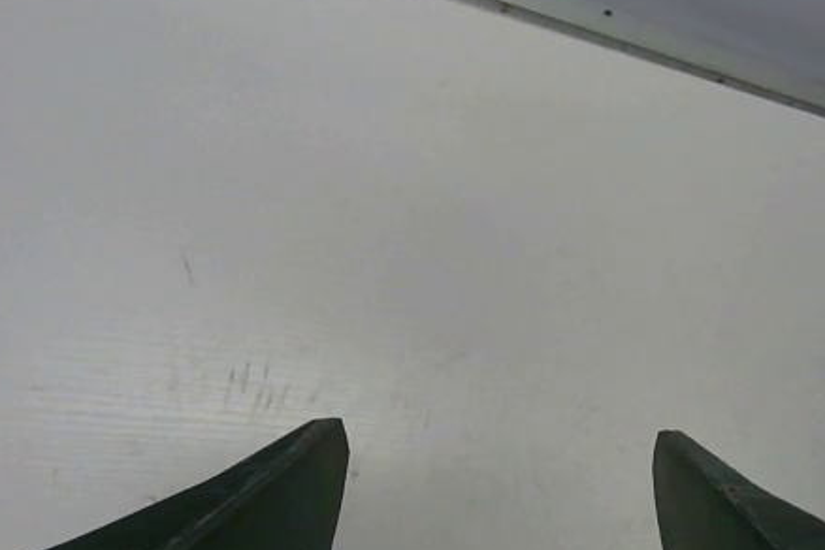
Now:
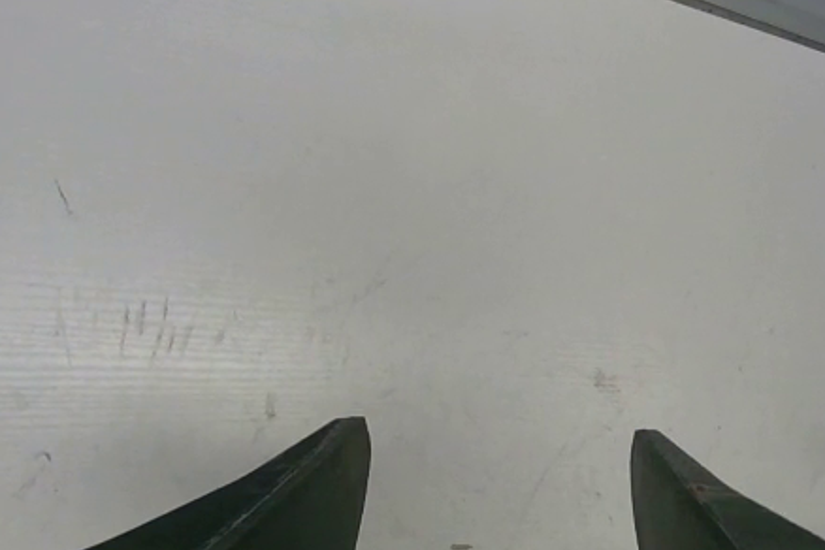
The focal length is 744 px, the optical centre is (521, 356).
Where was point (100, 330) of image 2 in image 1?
[208, 387]
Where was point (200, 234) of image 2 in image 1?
[302, 303]
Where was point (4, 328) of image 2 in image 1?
[127, 381]
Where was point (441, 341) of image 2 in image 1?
[517, 412]
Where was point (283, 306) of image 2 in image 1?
[372, 372]
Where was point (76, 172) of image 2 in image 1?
[199, 244]
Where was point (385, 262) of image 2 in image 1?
[468, 335]
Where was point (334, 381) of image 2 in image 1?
[414, 445]
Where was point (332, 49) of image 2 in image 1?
[430, 139]
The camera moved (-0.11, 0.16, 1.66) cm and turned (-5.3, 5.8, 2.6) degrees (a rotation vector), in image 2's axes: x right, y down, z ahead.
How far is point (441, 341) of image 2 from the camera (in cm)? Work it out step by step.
Match in image 1: (517, 412)
Lens distortion: small
With the camera's turn undone = (517, 412) rotated by (5.3, -5.8, -2.6) degrees = (442, 345)
Disparity in y = 345 − 341 = 4 px, too small to triangulate
Estimated depth ≈ 40.7 cm
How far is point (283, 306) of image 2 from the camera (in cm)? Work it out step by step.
Match in image 1: (372, 372)
Lens distortion: small
With the camera's turn undone = (372, 372) rotated by (5.3, -5.8, -2.6) degrees = (291, 311)
Disparity in x = 291 − 283 = 8 px, too small to triangulate
Estimated depth ≈ 37.1 cm
